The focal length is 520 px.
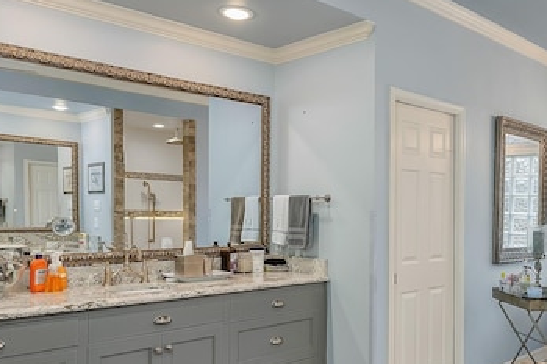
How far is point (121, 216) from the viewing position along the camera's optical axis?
3.24 m

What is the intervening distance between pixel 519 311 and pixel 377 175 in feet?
7.01

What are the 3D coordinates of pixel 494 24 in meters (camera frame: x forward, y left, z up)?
(3.89, -1.72, 1.23)

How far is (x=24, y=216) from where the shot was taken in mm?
2963

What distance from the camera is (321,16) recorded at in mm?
3104

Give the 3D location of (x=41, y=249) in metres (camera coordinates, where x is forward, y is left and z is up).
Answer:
(2.96, 1.22, -0.37)

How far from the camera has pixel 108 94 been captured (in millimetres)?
3215

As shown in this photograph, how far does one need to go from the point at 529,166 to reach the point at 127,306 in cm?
348

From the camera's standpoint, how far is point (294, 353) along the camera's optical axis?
3.19 meters

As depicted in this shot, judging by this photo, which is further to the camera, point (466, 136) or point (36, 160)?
point (466, 136)

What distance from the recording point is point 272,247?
3.70 meters

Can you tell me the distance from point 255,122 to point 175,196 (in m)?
0.78

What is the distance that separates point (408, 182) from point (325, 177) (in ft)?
1.83

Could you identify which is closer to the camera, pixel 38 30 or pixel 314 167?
pixel 38 30

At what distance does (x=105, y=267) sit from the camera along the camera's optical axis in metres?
3.10

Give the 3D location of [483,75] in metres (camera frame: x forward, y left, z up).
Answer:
(3.90, -1.64, 0.83)

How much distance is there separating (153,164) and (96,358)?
4.32ft

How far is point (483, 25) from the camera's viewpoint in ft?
12.6

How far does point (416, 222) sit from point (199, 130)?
157 cm

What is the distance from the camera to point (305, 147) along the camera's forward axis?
11.8ft
